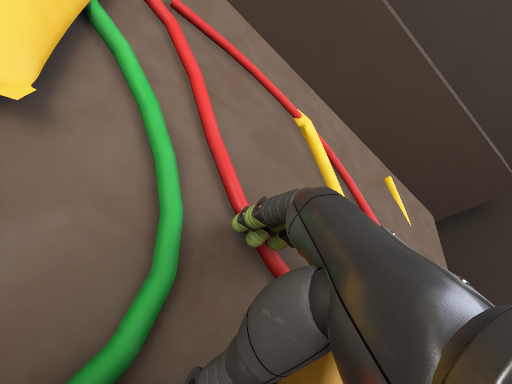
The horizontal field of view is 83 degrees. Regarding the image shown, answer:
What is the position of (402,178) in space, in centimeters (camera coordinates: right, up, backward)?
(76.6, 7.1, -150.2)

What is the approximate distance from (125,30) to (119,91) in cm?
7.8

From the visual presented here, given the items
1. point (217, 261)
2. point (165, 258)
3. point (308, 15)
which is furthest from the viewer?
point (308, 15)

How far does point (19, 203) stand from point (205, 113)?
0.16m

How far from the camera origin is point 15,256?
13.7 centimetres

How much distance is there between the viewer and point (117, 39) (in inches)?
9.14

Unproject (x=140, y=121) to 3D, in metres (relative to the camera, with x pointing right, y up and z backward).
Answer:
(-0.090, 0.055, -0.224)

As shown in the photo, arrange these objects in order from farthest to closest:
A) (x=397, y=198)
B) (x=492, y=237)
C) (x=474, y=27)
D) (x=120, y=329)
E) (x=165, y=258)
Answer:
(x=492, y=237)
(x=474, y=27)
(x=397, y=198)
(x=165, y=258)
(x=120, y=329)

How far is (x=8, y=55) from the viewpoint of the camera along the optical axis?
0.16 meters

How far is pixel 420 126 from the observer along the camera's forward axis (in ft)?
4.26

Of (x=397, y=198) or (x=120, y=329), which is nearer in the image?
(x=120, y=329)

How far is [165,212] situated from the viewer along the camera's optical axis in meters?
0.19

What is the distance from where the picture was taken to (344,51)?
3.832ft

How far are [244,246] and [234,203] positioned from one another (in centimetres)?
3.6

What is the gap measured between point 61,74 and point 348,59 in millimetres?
1206

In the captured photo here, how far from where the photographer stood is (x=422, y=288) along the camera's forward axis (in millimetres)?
72

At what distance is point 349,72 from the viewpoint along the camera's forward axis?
121.7cm

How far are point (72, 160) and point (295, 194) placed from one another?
13.7 centimetres

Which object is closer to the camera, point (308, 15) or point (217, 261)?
point (217, 261)

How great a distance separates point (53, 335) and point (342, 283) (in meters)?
0.14

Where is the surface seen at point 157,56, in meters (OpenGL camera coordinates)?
(-0.094, 0.129, -0.273)

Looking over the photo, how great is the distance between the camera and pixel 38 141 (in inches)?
6.62

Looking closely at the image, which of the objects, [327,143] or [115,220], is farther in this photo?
[327,143]
